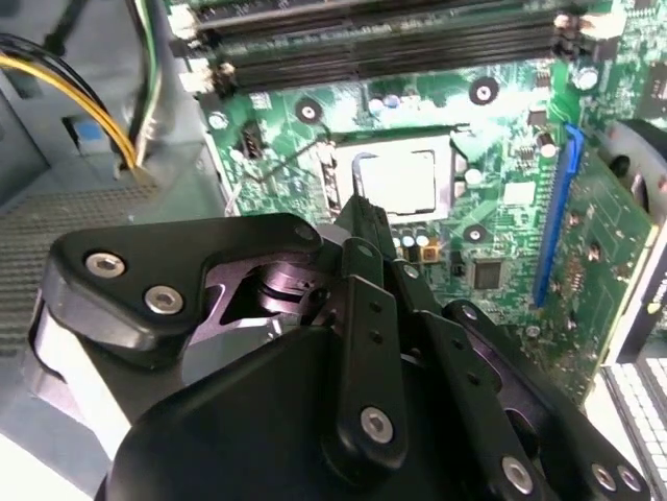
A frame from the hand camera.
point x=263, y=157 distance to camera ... 20.0 cm.
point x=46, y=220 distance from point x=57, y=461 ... 10.3 cm.
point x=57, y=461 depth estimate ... 11.5 cm.
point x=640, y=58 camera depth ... 15.4 cm.
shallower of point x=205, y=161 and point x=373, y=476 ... Point x=373, y=476.
